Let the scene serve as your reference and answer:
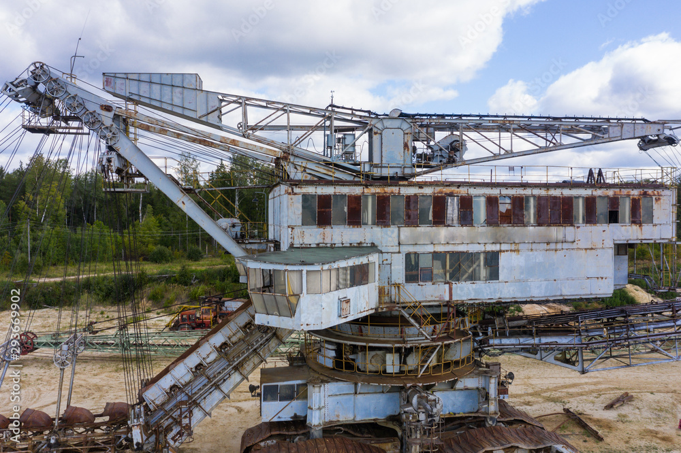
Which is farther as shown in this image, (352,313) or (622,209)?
(622,209)

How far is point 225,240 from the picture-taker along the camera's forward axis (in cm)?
1744

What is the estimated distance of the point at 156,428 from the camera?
15.2 meters

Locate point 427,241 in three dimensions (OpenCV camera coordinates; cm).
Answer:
(344, 61, 1708)

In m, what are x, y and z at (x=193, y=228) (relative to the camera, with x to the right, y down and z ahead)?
(-19.00, 0.22, 55.50)

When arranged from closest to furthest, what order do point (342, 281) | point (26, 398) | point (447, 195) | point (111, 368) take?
point (342, 281)
point (447, 195)
point (26, 398)
point (111, 368)

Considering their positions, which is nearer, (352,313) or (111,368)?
(352,313)

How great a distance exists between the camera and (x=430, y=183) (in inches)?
675

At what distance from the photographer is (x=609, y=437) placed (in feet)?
65.7

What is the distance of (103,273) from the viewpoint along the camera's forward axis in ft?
139

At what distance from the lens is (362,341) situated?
16469mm

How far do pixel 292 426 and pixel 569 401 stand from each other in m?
16.3

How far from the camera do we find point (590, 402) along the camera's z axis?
2370 centimetres

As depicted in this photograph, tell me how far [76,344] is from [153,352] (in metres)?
14.2

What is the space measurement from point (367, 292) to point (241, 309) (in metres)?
5.71

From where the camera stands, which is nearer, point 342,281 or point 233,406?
point 342,281

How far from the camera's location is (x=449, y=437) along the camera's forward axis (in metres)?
16.7

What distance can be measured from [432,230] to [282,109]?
815 cm

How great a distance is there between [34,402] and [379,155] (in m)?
21.8

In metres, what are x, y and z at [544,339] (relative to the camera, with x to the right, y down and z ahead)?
(8.82, 4.87, 18.62)

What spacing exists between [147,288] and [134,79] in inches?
1100

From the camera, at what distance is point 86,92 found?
55.6 ft

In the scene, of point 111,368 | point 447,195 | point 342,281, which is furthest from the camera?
point 111,368
